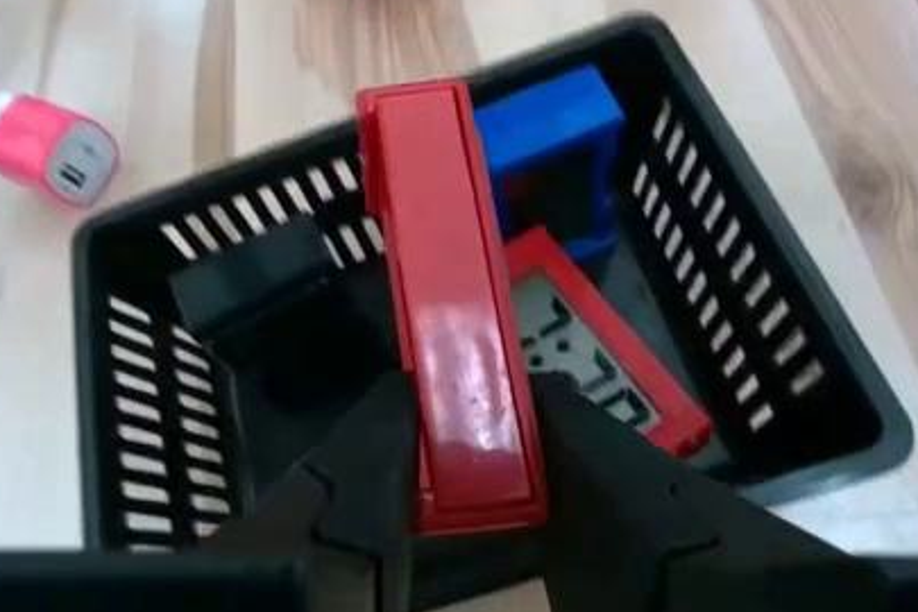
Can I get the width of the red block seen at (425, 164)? roughly 0.6 inches
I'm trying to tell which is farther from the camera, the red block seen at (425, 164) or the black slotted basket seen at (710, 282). the black slotted basket
